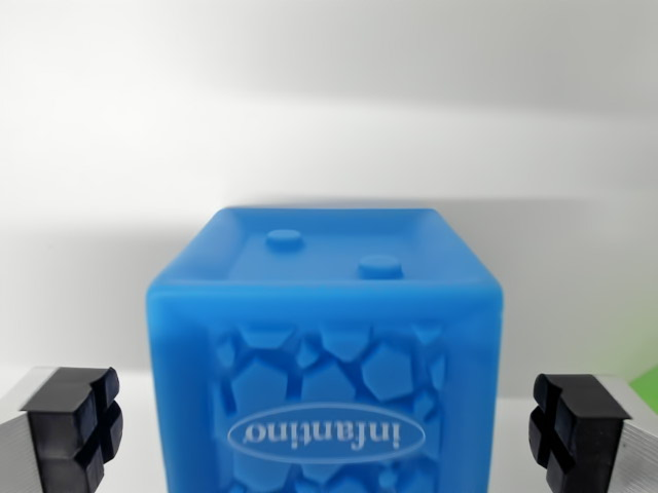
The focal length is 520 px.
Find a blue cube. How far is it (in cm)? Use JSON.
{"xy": [325, 341], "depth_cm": 8.1}
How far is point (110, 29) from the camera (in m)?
0.116
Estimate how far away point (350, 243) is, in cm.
10.5
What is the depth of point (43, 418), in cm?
8.7
